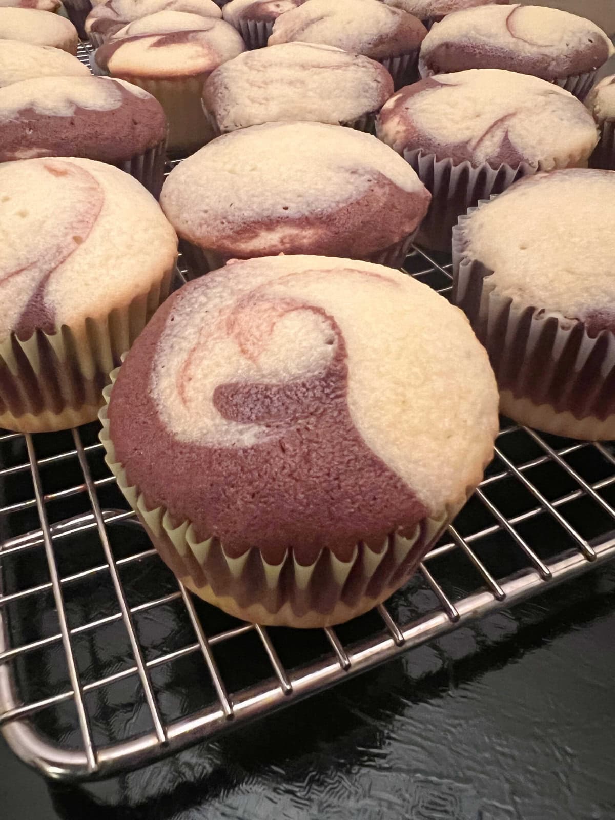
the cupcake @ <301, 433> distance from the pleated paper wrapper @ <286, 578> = 3 cm
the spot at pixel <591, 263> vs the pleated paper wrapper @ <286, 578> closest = the pleated paper wrapper @ <286, 578>
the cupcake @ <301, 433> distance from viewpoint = 17 cm
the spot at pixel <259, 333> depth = 18 cm
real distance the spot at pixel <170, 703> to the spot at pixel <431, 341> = 8 cm
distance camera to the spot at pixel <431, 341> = 18 cm
